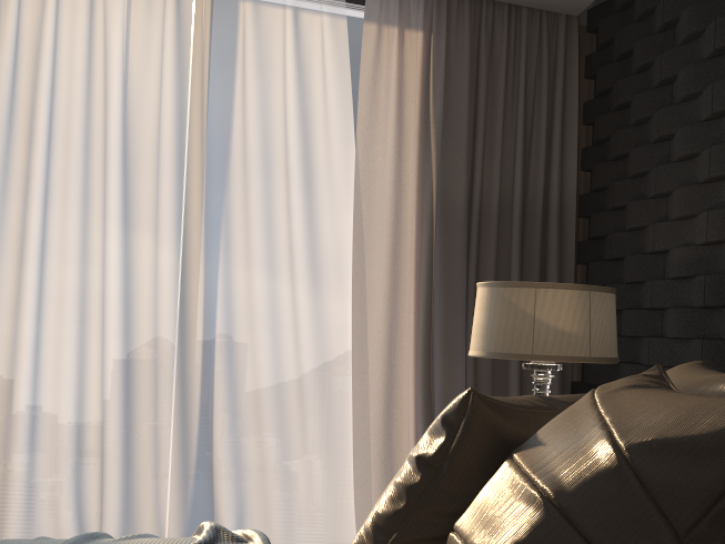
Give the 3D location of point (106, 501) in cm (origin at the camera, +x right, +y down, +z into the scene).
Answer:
(-94, 85, 373)

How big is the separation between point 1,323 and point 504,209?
202 cm

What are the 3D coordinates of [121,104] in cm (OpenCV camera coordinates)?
(-89, -62, 381)

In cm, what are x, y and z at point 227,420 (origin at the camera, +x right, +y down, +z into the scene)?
(-52, 58, 386)

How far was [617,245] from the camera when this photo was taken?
3662 millimetres

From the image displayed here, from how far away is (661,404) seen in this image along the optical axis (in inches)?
51.6

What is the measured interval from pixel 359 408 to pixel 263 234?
0.79 meters

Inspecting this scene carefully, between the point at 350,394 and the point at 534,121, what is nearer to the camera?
the point at 350,394

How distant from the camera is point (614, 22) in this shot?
388cm

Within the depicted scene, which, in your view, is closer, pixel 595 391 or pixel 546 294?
pixel 595 391

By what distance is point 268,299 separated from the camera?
12.8 ft

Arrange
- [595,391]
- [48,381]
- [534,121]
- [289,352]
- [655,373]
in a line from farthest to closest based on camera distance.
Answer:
[534,121] > [289,352] > [48,381] > [655,373] > [595,391]

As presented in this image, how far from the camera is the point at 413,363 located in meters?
4.03

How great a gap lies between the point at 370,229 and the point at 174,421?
106 cm

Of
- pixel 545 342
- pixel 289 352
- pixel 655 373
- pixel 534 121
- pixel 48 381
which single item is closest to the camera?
pixel 655 373

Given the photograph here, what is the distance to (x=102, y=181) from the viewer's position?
3698mm

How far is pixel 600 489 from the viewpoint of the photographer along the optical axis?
4.14ft

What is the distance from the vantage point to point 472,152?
4176 millimetres

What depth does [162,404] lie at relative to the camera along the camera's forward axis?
3.80m

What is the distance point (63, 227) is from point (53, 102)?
45 cm

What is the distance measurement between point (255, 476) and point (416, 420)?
0.68 meters

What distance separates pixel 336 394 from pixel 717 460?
111 inches

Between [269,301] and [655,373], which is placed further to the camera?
[269,301]
